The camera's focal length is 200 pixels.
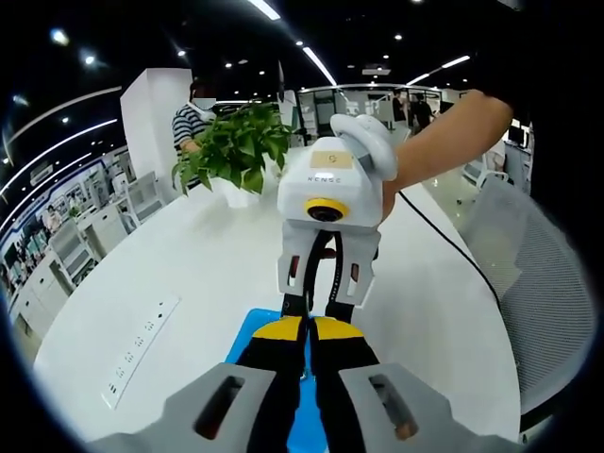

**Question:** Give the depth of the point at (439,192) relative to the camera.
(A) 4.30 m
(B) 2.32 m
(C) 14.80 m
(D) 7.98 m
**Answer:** B

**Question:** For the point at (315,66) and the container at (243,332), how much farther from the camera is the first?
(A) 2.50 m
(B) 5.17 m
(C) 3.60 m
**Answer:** C

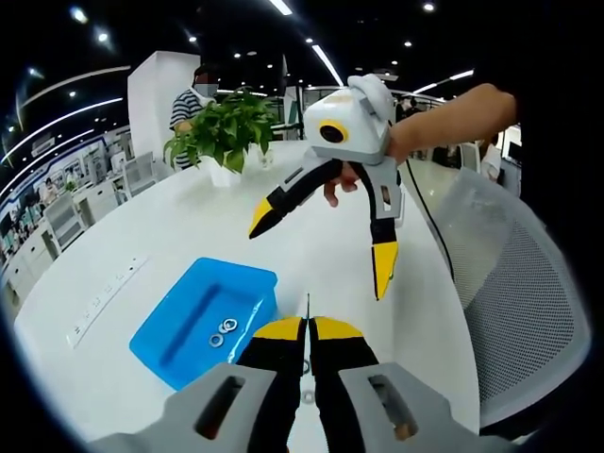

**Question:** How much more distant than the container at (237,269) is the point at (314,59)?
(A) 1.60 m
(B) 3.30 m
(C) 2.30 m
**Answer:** B

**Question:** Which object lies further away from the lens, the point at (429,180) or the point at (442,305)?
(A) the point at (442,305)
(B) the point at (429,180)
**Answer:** B

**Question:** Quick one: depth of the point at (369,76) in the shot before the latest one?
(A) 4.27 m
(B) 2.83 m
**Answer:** A

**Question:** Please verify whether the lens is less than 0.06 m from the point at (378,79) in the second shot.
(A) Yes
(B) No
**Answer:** B

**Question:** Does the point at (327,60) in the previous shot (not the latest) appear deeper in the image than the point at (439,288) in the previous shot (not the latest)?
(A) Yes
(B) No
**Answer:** A

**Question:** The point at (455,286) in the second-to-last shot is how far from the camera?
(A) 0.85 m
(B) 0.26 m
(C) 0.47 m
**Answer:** B

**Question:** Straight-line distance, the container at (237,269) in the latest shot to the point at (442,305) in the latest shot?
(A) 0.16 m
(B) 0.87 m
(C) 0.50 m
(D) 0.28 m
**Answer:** D

